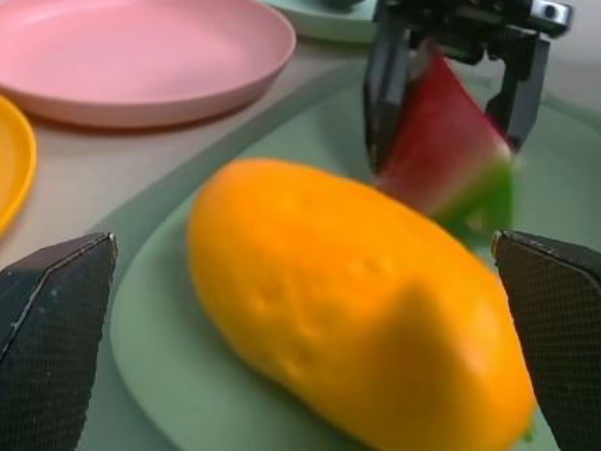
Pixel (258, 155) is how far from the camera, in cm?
Roughly 25.9 centimetres

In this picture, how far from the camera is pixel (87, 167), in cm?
Roughly 24.5 centimetres

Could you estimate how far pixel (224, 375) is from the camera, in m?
Roughly 0.163 metres

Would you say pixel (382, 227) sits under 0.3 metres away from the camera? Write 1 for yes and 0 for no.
1

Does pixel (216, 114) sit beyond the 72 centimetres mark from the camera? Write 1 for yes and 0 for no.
0

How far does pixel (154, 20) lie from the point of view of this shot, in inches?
Roughly 14.8 inches

